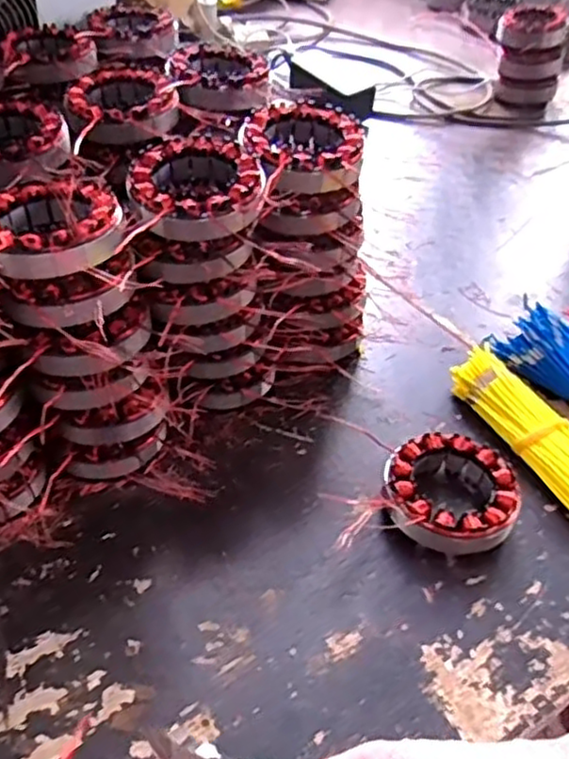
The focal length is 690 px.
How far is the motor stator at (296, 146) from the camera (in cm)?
48.5
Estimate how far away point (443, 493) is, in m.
0.459
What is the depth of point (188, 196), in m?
0.438
